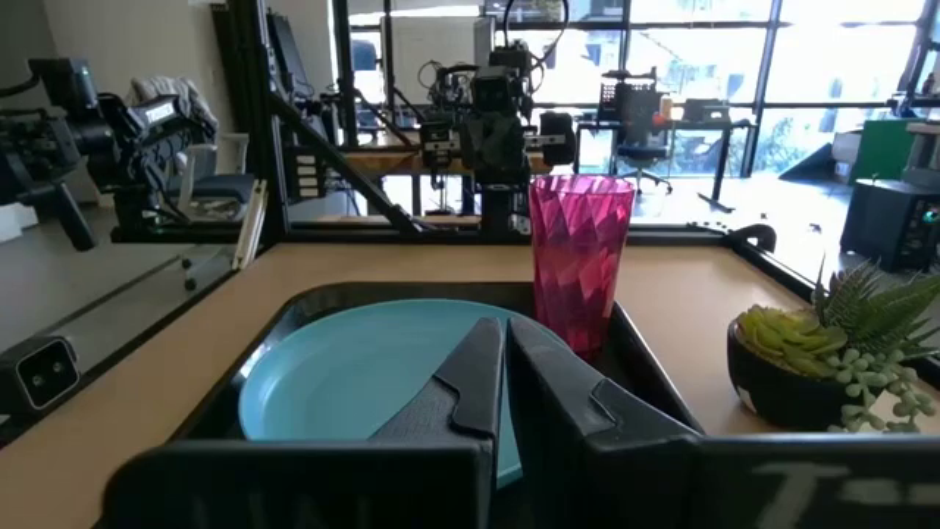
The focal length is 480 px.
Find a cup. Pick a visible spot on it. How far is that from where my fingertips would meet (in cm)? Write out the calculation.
Where the fingertips would meet: pixel (515, 345), depth: about 10.9 cm
Cup: pixel (579, 203), depth: about 37.8 cm
Ahead = object depth - fingertip depth = 37.8 - 10.9 = 26.9 cm
Right of the fingertips: about 7.7 cm
Down from the fingertips: about -6.6 cm
Distance = sqrt(ahead^2 + right^2 + down^2) = sqrt(26.9^2 + 7.7^2 + (-6.6)^2) = 28.7 cm
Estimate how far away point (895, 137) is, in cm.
382.1
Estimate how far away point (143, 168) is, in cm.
76.7
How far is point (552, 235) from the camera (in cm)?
40.0
